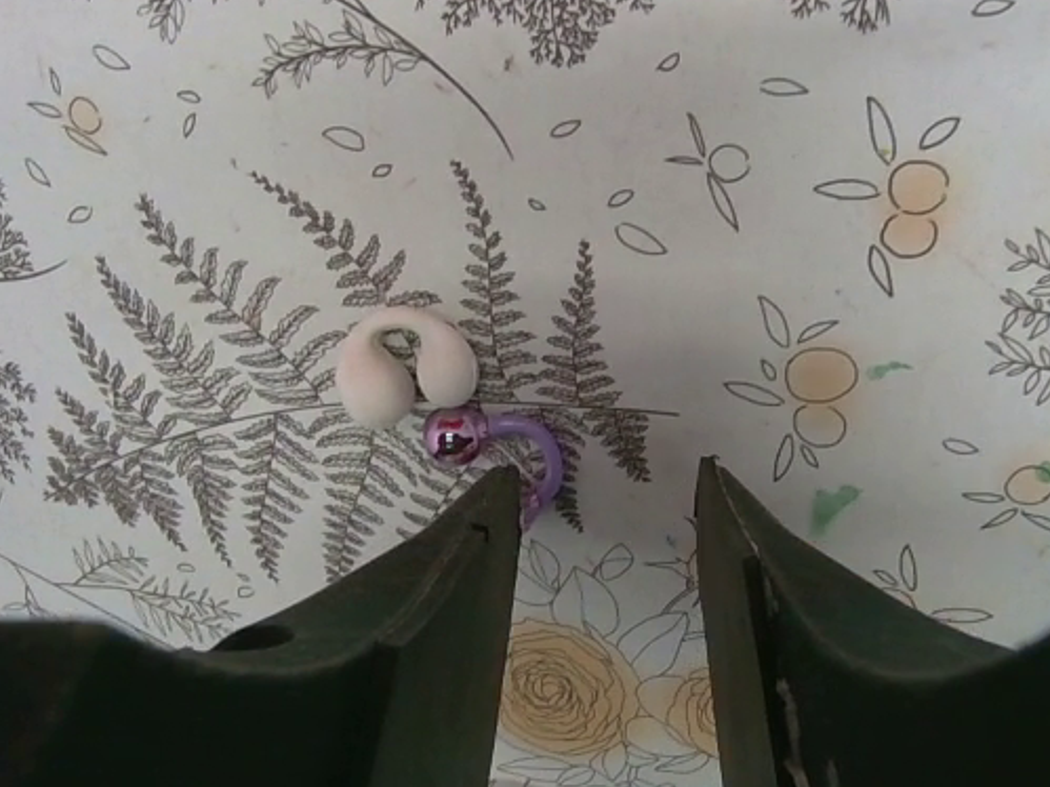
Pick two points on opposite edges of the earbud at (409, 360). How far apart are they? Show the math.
True size ≈ 2.7 cm
Edge pixels: (335, 386), (467, 341)
Size in pixels = sqrt((467 - 335)^2 + (386 - 341)^2) = 139 px
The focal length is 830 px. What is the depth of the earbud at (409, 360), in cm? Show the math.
Depth = focal length * true size / size in pixels = 830 * 2.7 / 139 = 16.1 cm
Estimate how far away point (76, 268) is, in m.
0.181
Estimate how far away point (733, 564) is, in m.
0.102
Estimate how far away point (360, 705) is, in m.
0.057
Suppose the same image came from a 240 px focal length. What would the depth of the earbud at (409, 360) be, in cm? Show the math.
Depth = focal length * true size / size in pixels = 240 * 2.7 / 139 = 4.7 cm
